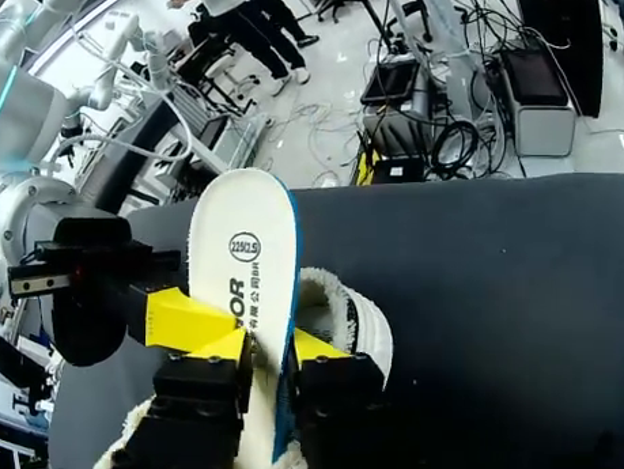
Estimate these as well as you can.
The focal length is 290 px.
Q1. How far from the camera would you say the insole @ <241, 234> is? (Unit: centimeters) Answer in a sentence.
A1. The insole @ <241, 234> sits 11.4 centimeters from the camera.

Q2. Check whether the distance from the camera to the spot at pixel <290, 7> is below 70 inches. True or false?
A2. false

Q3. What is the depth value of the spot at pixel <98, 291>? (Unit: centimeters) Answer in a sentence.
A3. From the viewpoint of this photo, the spot at pixel <98, 291> is 12.1 centimeters away.

